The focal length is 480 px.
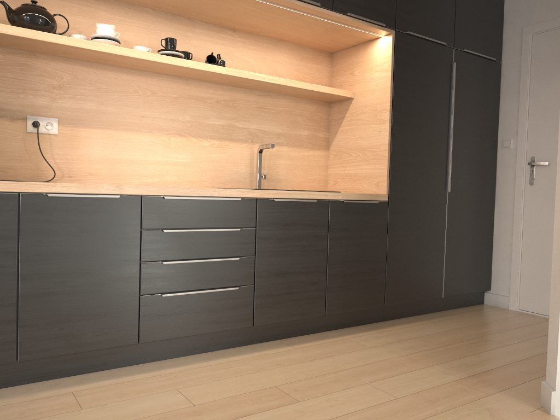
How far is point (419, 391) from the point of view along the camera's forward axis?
6.87 feet

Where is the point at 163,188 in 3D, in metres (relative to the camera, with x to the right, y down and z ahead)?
(-0.55, -0.10, 2.28)

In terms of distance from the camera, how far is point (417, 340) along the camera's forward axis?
2.82m

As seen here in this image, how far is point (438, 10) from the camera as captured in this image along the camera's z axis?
3328 mm

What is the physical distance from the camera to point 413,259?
3302 mm

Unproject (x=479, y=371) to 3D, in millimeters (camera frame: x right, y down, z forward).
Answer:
(974, 785, 2363)

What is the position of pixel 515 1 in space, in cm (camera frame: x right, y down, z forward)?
(180, -158, 369)

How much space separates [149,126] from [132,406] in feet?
5.21

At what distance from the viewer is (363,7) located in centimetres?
294

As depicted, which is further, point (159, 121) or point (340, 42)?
point (340, 42)

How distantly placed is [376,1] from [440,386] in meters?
2.24

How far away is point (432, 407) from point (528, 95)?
2651mm

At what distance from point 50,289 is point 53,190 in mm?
414

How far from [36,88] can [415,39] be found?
7.61ft

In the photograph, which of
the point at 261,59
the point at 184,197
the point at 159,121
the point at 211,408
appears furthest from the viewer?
the point at 261,59

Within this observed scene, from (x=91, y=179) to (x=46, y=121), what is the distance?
0.37 metres

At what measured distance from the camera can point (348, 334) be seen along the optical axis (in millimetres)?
2913

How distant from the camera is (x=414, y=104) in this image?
323cm

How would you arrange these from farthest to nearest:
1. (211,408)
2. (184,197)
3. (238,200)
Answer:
(238,200), (184,197), (211,408)

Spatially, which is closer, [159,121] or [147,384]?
[147,384]

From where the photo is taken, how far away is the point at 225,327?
2504 mm

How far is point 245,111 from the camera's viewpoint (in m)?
3.19

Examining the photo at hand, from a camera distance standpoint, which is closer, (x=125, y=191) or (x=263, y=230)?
(x=125, y=191)
